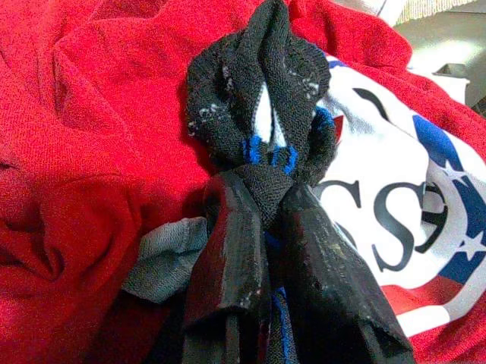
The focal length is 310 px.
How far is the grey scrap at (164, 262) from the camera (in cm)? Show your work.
Physical size ≈ 2.7 cm
Endpoints: (148, 300), (183, 219)
Size in pixels = √((183 - 148)² + (300 - 219)²) = 88 px
Distance = focal length × physical size / size in pixels = 310 × 2.7 / 88 = 9.5 cm
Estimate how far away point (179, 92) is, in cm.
13.2
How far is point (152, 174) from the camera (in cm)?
10.4
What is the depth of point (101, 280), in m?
0.084
